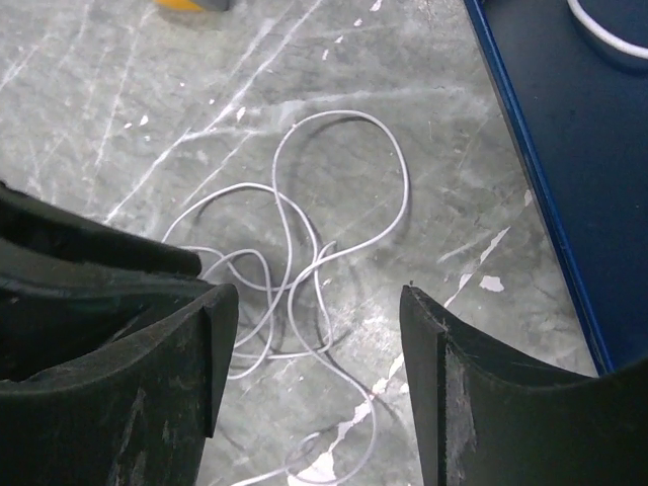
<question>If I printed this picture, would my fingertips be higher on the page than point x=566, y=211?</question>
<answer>No.</answer>
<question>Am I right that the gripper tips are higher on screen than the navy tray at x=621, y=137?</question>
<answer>No.</answer>
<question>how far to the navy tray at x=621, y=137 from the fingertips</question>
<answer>It's 12.0 centimetres.</answer>
